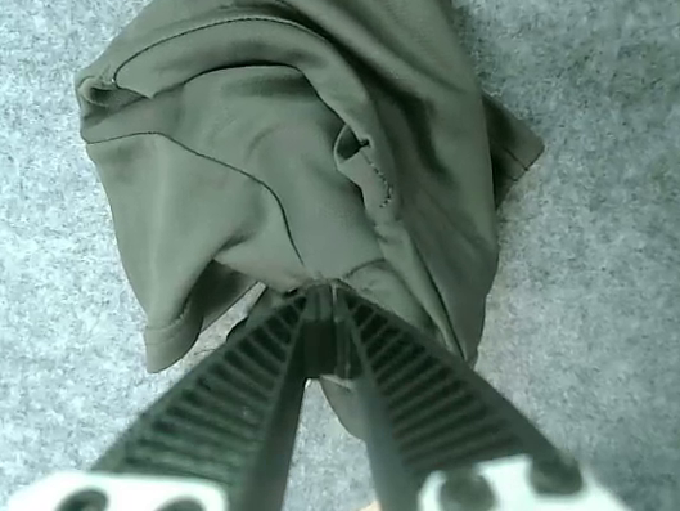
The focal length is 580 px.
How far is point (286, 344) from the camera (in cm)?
10.9
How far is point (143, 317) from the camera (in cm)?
26.6
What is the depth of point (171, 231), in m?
0.214
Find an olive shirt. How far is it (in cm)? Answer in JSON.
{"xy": [289, 125], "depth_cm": 19.9}
